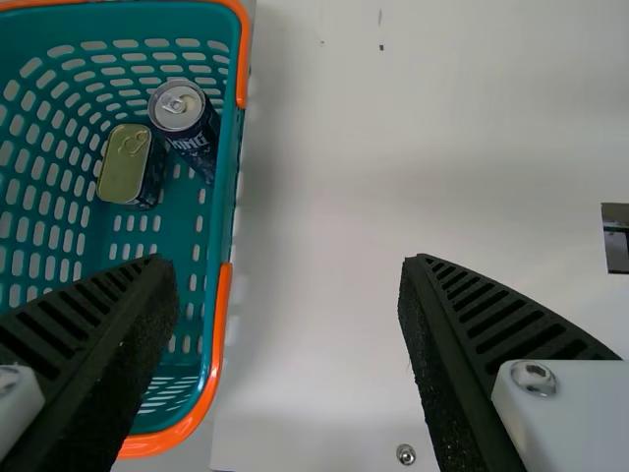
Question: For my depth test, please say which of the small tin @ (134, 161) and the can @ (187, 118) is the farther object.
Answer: The small tin is the more distant one.

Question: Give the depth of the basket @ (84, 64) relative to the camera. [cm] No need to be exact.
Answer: Around 42 cm.

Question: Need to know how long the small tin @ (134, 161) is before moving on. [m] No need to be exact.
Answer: Probably 0.10 m.

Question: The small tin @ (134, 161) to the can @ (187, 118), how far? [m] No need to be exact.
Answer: 0.15 m or so.

